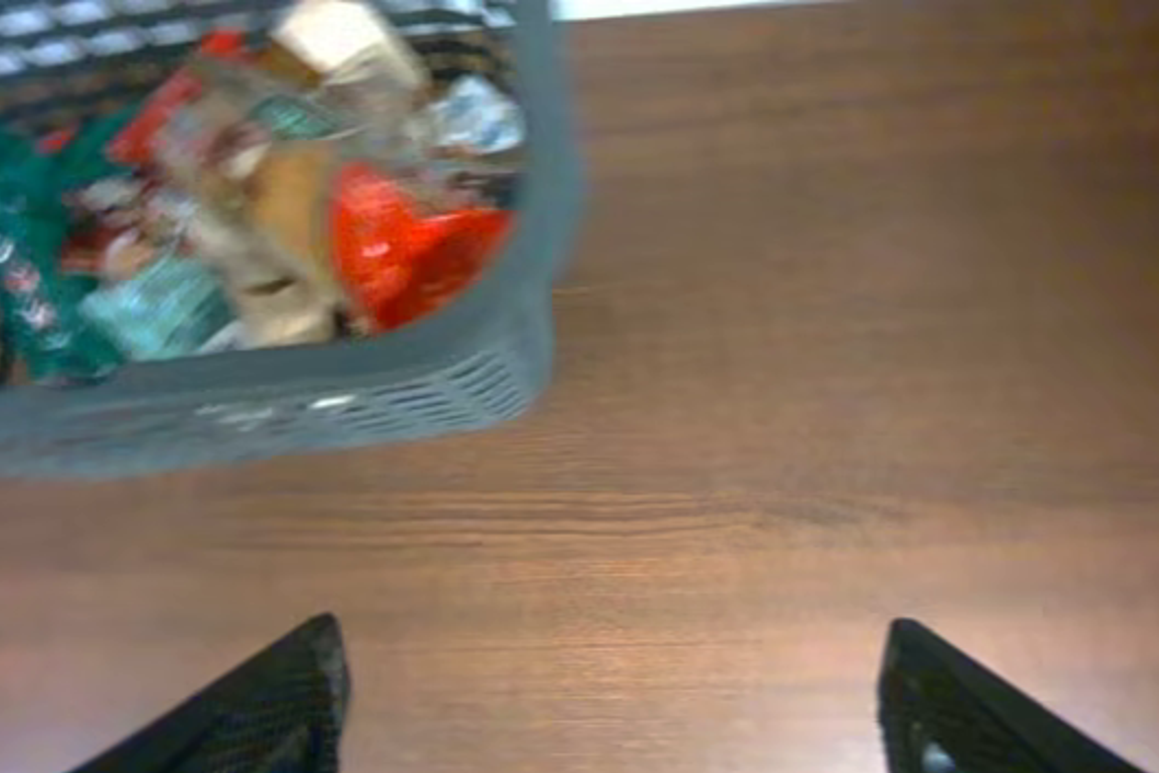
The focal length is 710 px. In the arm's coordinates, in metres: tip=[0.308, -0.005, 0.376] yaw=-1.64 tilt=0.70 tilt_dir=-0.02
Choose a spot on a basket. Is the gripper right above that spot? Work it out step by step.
Basket: pixel (426, 368)
Going straight down, the gripper lands at: (642, 603)
Offset right in the image ~ -0.067 m
Offset up in the image ~ 0.077 m
Image right, in the arm's axes = (cos(yaw), sin(yaw)) = (cos(-1.64), sin(-1.64)) = (-0.069, -0.998)
Image up, in the arm's axes = (-sin(yaw), cos(yaw)) = (0.998, -0.069)
Move = offset right * image right + offset up * image up = -0.067 * (-0.069, -0.998) + 0.077 * (0.998, -0.069) = (0.081, 0.062) m
New position = tip + move = (0.308, -0.005) + (0.081, 0.062) = (0.389, 0.057) m
Distance to move = sqrt(0.081**2 + 0.062**2) = 0.102 m
Lined up (within 0.02 m)? 0.102 >= 0.02, so no
